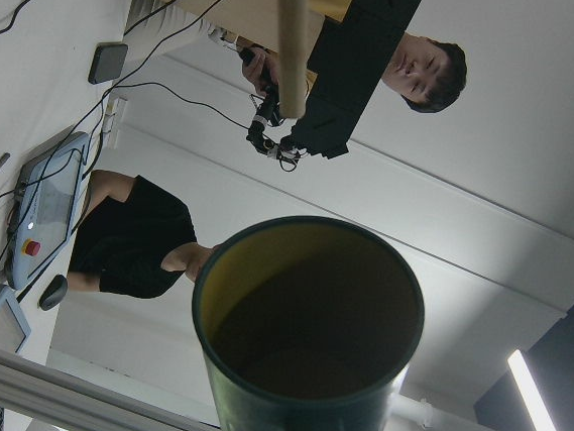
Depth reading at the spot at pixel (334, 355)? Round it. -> Its depth is about 0.2 meters.
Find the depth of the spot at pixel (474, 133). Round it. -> Roughly 2.4 meters from the viewpoint.
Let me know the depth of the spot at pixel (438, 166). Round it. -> About 2.5 meters.
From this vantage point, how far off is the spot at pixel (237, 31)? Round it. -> Roughly 0.9 meters.
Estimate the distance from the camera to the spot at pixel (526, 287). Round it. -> It's roughly 2.8 meters from the lens.
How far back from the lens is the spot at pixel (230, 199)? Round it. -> About 2.6 meters from the camera.
